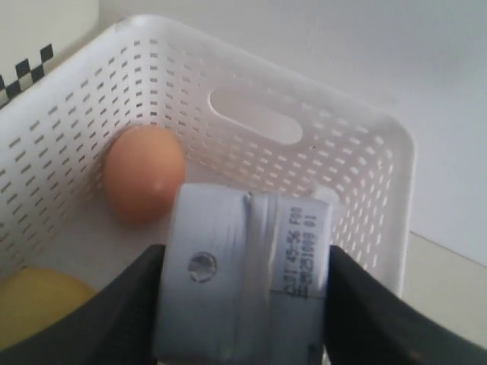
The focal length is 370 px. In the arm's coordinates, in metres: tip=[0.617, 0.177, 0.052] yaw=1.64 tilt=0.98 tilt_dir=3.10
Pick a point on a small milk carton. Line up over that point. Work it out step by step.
Small milk carton: at (229, 305)
Spot straight below the gripper: (246, 272)
Offset right in the image ≈ -0.008 m
Offset up in the image ≈ -0.016 m
Image right, in the arm's axes = (cos(yaw), sin(yaw)) = (cos(1.64), sin(1.64)) = (-0.069, 0.998)
Image up, in the arm's axes = (-sin(yaw), cos(yaw)) = (-0.998, -0.069)
Move = offset right × image right + offset up × image up = -0.008 × (-0.069, 0.998) + (-0.016) × (-0.998, -0.069) = (0.017, -0.007) m
Goal = tip + move = (0.617, 0.177) + (0.017, -0.007) = (0.634, 0.170) m
Distance to move = √(0.017² + (-0.007)²) = 0.018 m
Lined up to begin with (within 0.02 m)? 0.018 < 0.02, so yes
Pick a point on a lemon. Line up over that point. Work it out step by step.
Lemon: at (38, 305)
Spot straight below the gripper: (246, 272)
Offset right in the image ≈ -0.067 m
Offset up in the image ≈ -0.005 m
Image right, in the arm's axes = (cos(yaw), sin(yaw)) = (cos(1.64), sin(1.64)) = (-0.069, 0.998)
Image up, in the arm's axes = (-sin(yaw), cos(yaw)) = (-0.998, -0.069)
Move = offset right × image right + offset up × image up = -0.067 × (-0.069, 0.998) + (-0.005) × (-0.998, -0.069) = (0.010, -0.067) m
Goal = tip + move = (0.617, 0.177) + (0.010, -0.067) = (0.627, 0.110) m
Distance to move = √(0.010² + (-0.067)²) = 0.068 m
Lined up to begin with (within 0.02 m)? 0.068 ≥ 0.02, so no
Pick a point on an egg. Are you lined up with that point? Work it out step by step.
Egg: at (143, 173)
Spot straight below the gripper: (246, 272)
Offset right in the image ≈ -0.043 m
Offset up in the image ≈ 0.065 m
Image right, in the arm's axes = (cos(yaw), sin(yaw)) = (cos(1.64), sin(1.64)) = (-0.069, 0.998)
Image up, in the arm's axes = (-sin(yaw), cos(yaw)) = (-0.998, -0.069)
Move = offset right × image right + offset up × image up = -0.043 × (-0.069, 0.998) + 0.065 × (-0.998, -0.069) = (-0.062, -0.047) m
Goal = tip + move = (0.617, 0.177) + (-0.062, -0.047) = (0.555, 0.130) m
Distance to move = √((-0.062)² + (-0.047)²) = 0.078 m
Lined up (within 0.02 m)? 0.078 ≥ 0.02, so no
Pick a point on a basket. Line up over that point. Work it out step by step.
Basket: at (251, 76)
Spot straight below the gripper: (246, 272)
Offset right in the image ≈ 0.004 m
Offset up in the image ≈ 0.100 m
Image right, in the arm's axes = (cos(yaw), sin(yaw)) = (cos(1.64), sin(1.64)) = (-0.069, 0.998)
Image up, in the arm's axes = (-sin(yaw), cos(yaw)) = (-0.998, -0.069)
Move = offset right × image right + offset up × image up = 0.004 × (-0.069, 0.998) + 0.100 × (-0.998, -0.069) = (-0.100, -0.003) m
Goal = tip + move = (0.617, 0.177) + (-0.100, -0.003) = (0.517, 0.174) m
Distance to move = √((-0.100)² + (-0.003)²) = 0.100 m
Lined up to begin with (within 0.02 m)? 0.100 ≥ 0.02, so no
